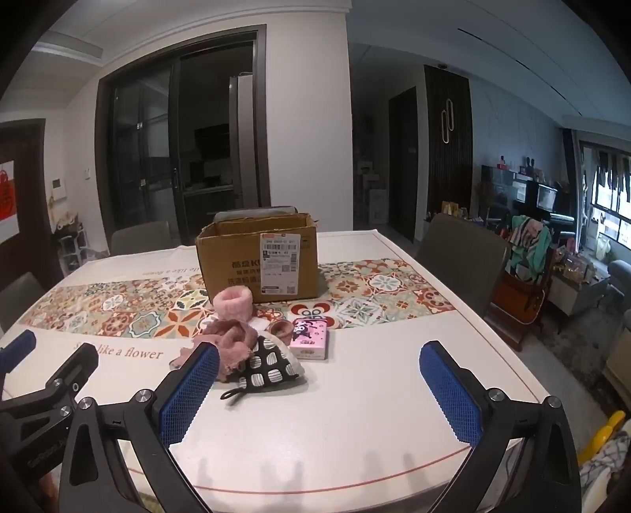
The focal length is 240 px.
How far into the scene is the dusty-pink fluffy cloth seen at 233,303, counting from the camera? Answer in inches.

15.4 in

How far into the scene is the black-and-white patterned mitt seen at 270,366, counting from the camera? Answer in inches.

11.2 in

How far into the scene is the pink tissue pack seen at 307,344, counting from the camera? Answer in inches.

13.1 in

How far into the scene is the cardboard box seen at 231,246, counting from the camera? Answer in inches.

16.6 in

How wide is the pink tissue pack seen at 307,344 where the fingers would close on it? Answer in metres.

0.050 m

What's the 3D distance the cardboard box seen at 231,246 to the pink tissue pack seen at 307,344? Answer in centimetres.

22.5 cm

